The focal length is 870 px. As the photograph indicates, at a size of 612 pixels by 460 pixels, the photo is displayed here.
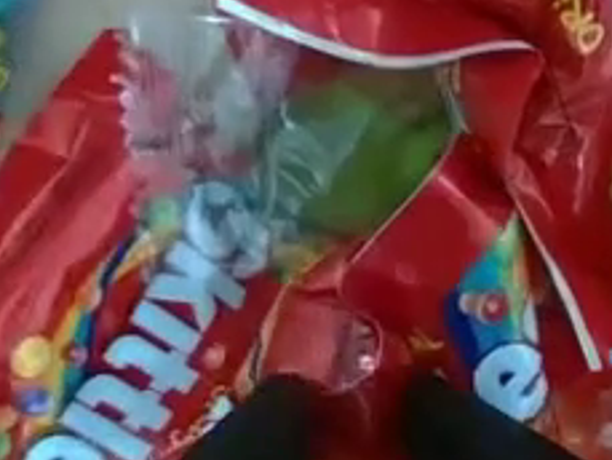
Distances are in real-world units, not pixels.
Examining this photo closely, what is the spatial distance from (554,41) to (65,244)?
0.221 ft

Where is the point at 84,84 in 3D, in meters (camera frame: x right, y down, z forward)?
(-0.030, -0.020, 0.117)

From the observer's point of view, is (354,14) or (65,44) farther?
(65,44)

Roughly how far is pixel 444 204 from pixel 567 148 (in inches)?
0.64

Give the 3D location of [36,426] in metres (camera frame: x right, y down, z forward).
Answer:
(-0.036, 0.026, 0.115)

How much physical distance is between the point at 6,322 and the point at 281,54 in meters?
0.053

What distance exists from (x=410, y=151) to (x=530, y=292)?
2.6 cm

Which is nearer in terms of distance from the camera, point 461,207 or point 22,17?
point 461,207

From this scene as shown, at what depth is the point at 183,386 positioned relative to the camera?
11.7 centimetres

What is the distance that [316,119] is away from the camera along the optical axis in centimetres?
12.4

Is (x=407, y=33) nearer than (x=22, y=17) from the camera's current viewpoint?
Yes

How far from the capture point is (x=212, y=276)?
11.8cm

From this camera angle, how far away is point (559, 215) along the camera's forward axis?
106mm

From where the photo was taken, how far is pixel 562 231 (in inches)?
4.18

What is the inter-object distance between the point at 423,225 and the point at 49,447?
0.058 m

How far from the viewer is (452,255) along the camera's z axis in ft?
0.348

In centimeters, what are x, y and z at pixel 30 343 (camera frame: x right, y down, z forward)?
(-3.7, 1.5, 11.4)

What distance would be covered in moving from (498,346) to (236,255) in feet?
0.123

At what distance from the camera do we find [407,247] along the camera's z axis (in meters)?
0.107

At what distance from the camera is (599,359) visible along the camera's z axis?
111 millimetres

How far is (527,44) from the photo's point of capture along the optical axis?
0.105m
